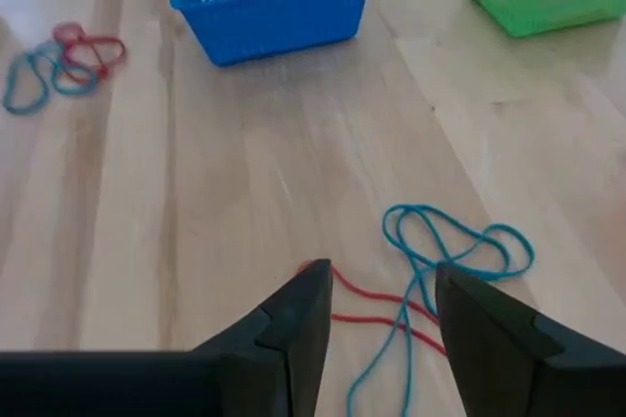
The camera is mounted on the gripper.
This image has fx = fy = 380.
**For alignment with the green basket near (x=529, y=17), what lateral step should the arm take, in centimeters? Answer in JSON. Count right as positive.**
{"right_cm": 13.9}

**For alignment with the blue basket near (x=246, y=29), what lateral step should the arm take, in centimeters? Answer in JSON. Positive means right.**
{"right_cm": -9.1}

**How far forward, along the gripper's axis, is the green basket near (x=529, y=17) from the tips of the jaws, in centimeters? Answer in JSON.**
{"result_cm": 25.6}

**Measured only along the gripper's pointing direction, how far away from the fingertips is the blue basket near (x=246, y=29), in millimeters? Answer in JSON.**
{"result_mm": 218}

